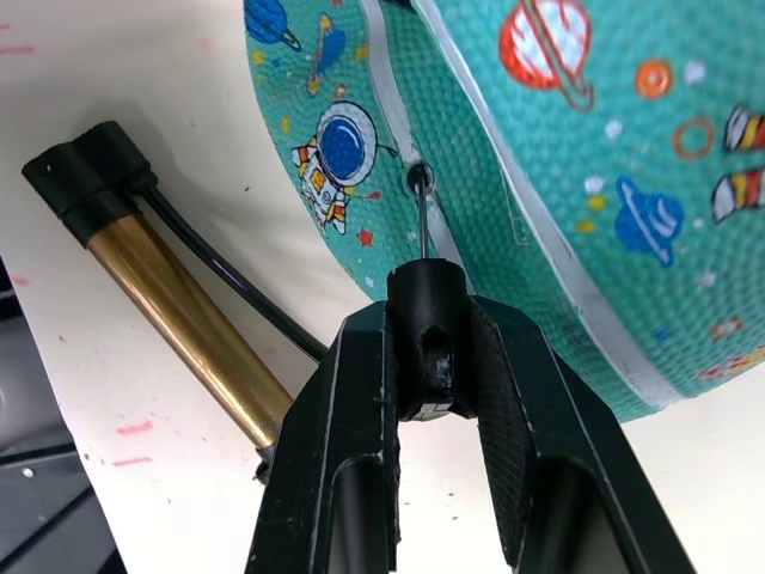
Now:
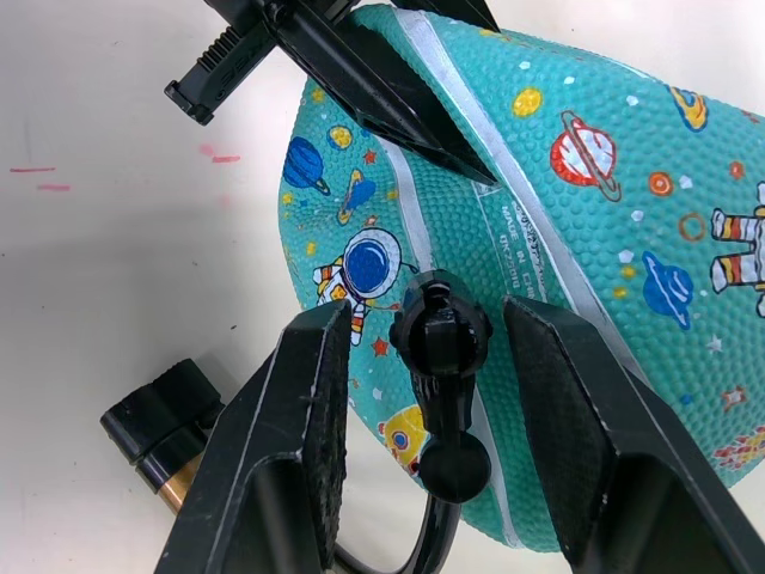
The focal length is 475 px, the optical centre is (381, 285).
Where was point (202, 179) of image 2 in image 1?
[173, 28]
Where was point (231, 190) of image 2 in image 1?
[207, 39]
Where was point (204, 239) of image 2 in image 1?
[191, 102]
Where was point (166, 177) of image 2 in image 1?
[132, 30]
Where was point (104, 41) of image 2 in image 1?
out of view
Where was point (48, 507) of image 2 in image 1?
[115, 367]
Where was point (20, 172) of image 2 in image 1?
out of view
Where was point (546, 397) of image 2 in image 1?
on the gripper
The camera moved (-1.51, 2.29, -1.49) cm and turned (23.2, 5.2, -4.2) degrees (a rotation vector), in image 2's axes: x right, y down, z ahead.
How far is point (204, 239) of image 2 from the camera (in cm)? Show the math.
In image 1: (191, 102)
Lens distortion: small
Without the rotation = (191, 102) rotated by (-23.2, -5.2, 4.2) degrees = (162, 285)
Disparity in y = 285 − 239 = 46 px
Pixels from centre = 285 − 285 = 0 px
Depth = (focal length × move down − pixels from centre × move ahead) / disparity = (475 × 2.29 − 0 × (-1.49)) / 46 = (1087.75 − 0) / 46 = 1087.75 / 46 = 23.6 cm
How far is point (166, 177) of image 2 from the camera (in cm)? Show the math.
In image 1: (132, 30)
Lens distortion: small
Without the rotation = (132, 30) rotated by (-23.2, -5.2, 4.2) degrees = (122, 220)
Disparity in x = 122 − 166 = -44 px
Pixels from centre = 122 − 381 = -259 px
Depth = (focal length × move right − pixels from centre × move ahead) / disparity = (475 × (-1.51) − (-259) × (-1.49)) / (-44) = (-717.25 − 385.91) / (-44) = -1103.16 / (-44) = 25.1 cm
